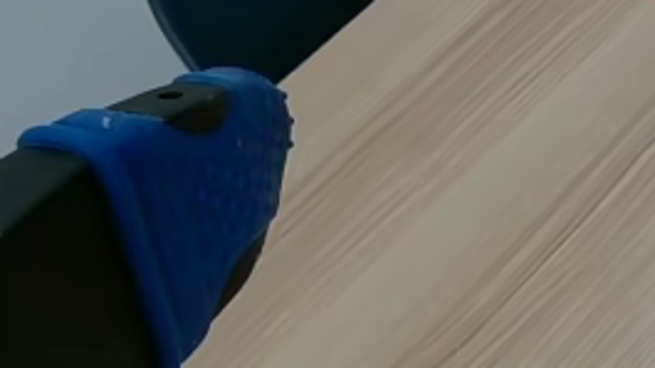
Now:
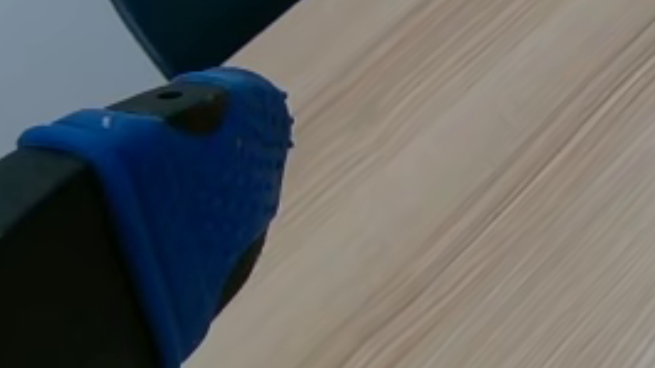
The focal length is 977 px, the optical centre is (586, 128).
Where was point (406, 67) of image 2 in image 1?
[458, 95]
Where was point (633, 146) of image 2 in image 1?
out of view
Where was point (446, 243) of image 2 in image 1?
[505, 276]
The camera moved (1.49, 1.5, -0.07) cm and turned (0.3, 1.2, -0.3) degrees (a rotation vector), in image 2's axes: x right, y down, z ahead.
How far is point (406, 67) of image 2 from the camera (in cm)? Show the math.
Match in image 1: (458, 95)
Lens distortion: small
With the camera's turn undone = (458, 95) rotated by (-0.3, -1.2, 0.3) degrees = (437, 99)
Parallax in y = 99 - 67 = 32 px
Pixels from centre = 99 - 128 = -29 px
Depth = (focal length · move down - pixels from centre · move ahead) / parallax = (977 · 1.5 - (-29) · (-0.07)) / 32 = (1465.5 - 2.03) / 32 = 1463.47 / 32 = 45.7 cm
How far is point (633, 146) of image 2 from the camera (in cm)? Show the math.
Match in image 1: out of view, so can't triangulate
Estimated depth ≈ 38.9 cm
